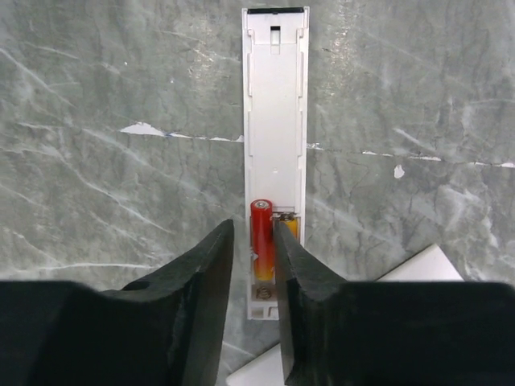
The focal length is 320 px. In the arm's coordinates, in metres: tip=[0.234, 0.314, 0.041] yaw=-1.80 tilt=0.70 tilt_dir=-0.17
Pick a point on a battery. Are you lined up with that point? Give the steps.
Battery: at (261, 224)
Where the gripper would land if it went straight down: (252, 230)
Error right in the image ≈ 0.004 m
Error up in the image ≈ 0.003 m
Image right, in the arm's axes = (cos(yaw), sin(yaw)) = (cos(-1.80), sin(-1.80)) = (-0.227, -0.974)
Image up, in the arm's axes = (-sin(yaw), cos(yaw)) = (0.974, -0.227)
Move = error right × image right + error up × image up = 0.004 × (-0.227, -0.974) + 0.003 × (0.974, -0.227) = (0.002, -0.005) m
New position = tip + move = (0.234, 0.314) + (0.002, -0.005) = (0.236, 0.309) m
Distance to move = √(0.002² + (-0.005)²) = 0.005 m
Lined up (within 0.02 m)? 0.005 < 0.02, so yes
